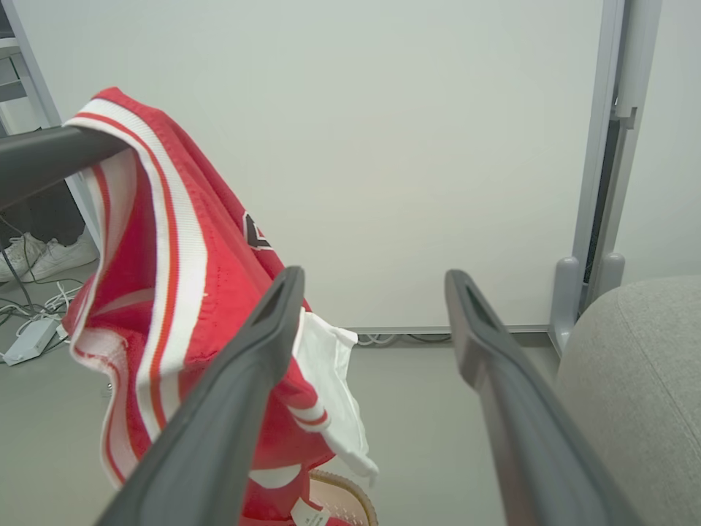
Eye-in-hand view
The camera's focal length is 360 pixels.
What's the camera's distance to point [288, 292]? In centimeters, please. Roughly 9.7 centimeters.
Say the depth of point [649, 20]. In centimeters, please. About 44.4 centimeters from the camera.
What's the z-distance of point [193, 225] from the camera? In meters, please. 0.136 meters or so.
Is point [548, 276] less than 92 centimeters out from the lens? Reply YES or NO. YES
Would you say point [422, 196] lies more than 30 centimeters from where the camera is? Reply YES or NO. YES
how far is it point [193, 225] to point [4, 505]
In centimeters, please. About 89.3 centimeters, straight-line.
